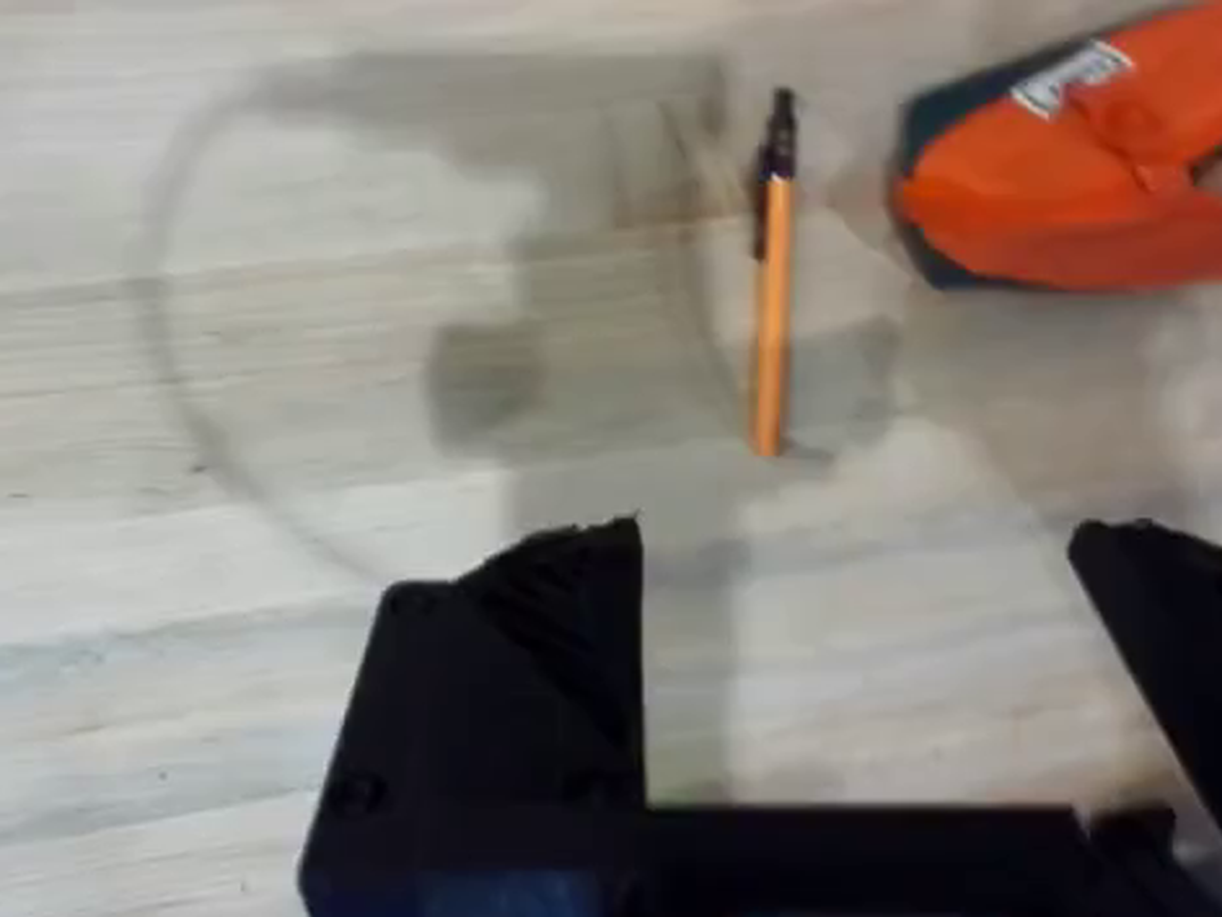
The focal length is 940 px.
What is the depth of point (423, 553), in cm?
39.9
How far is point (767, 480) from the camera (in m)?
0.41
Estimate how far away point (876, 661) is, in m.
0.45
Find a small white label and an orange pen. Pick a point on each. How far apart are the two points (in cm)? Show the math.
Small white label: pixel (1101, 60), depth ≈ 34.5 cm
Orange pen: pixel (772, 237), depth ≈ 37.8 cm
Gap across the image ≈ 12.9 cm
Depth gap = 37.8 − 34.5 = 3.3 cm
Distance = √(gap across the image² + depth gap²) = √(12.9² + 3.3²) = 13.3 cm
